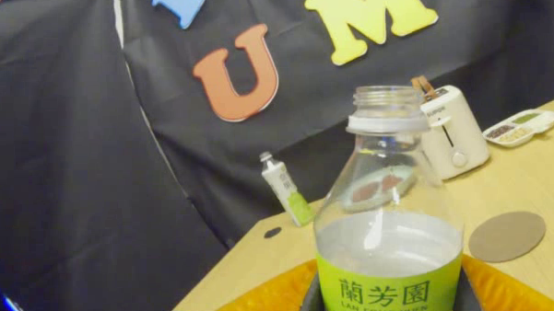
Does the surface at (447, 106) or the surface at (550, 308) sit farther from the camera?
My answer is the surface at (447, 106).

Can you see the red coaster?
no

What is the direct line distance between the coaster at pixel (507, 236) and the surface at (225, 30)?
roughly 100.6 centimetres

